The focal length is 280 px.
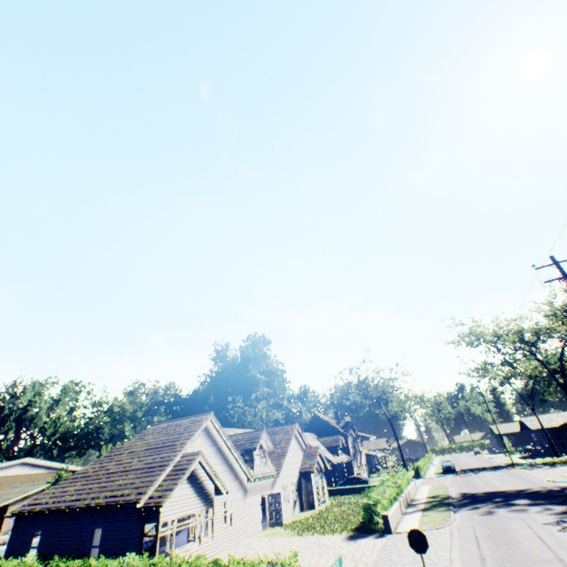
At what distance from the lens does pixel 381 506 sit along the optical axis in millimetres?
18625

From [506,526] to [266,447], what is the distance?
17.6 meters

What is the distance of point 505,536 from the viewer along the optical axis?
14094 millimetres

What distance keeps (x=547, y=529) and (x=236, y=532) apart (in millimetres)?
17924

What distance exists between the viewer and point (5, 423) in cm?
5944

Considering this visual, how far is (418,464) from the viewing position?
4309 cm

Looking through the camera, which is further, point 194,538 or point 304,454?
point 304,454

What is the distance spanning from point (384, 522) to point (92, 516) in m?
16.5

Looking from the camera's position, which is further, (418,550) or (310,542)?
(310,542)

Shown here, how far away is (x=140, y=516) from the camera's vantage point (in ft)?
46.1

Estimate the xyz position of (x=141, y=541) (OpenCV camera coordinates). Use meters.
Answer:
(-6.87, 12.47, 13.69)

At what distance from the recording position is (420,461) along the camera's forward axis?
4912cm

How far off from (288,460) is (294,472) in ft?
5.29

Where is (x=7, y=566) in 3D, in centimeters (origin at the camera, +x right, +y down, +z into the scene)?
(-1223, 1254, 1256)

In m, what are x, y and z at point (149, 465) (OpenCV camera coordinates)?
(-7.83, 10.63, 16.55)

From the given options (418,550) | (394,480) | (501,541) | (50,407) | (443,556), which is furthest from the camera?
(50,407)

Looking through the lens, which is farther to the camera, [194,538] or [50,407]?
[50,407]

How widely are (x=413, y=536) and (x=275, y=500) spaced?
19709mm

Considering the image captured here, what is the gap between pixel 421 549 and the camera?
24.6 feet

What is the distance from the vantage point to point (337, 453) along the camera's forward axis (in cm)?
4312

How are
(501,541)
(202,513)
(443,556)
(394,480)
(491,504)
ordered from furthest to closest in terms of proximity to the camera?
(394,480) → (491,504) → (202,513) → (501,541) → (443,556)

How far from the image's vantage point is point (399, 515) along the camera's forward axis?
20.2 metres

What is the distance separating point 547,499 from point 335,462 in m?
24.1
